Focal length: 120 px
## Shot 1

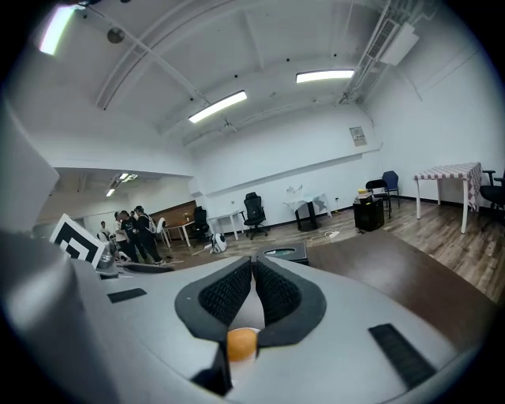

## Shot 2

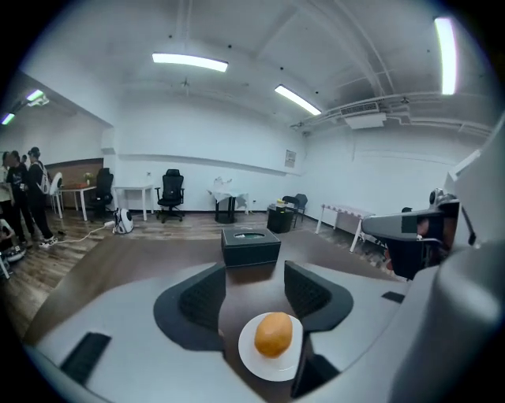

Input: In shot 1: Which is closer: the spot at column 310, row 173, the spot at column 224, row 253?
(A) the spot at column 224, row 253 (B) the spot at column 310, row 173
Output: A
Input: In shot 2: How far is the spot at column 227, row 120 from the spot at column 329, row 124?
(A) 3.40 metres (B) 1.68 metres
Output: A
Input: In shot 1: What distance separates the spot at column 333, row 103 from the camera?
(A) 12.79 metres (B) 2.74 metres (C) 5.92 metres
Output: B
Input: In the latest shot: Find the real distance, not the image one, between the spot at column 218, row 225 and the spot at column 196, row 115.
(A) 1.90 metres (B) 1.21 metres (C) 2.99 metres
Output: C
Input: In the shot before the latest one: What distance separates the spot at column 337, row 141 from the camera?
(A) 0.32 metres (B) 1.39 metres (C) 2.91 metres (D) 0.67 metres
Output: C
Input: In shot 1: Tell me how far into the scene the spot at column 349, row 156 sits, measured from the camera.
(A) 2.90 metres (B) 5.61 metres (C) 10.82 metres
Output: A
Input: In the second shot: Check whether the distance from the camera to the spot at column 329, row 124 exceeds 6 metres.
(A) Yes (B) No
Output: B
